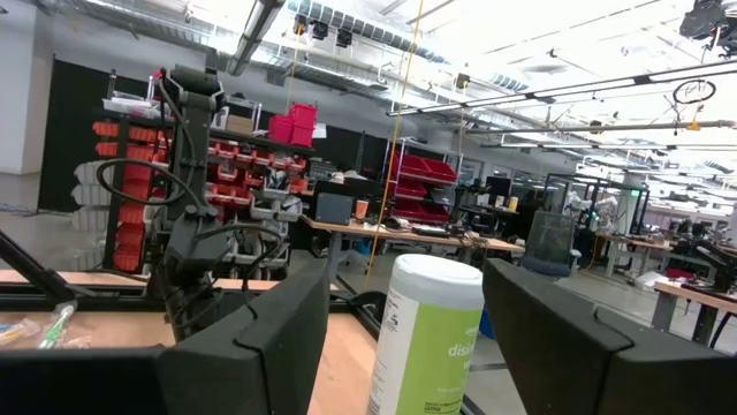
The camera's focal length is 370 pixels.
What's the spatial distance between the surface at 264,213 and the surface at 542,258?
9.2 feet
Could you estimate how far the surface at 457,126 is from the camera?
19.0 feet
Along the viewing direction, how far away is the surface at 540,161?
18.5 feet
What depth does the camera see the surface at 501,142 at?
18.5 feet
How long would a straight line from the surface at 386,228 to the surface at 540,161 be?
13.1 feet
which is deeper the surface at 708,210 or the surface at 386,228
The surface at 708,210
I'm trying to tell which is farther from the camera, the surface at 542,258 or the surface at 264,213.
The surface at 542,258
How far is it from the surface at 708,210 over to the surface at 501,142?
9.3 feet
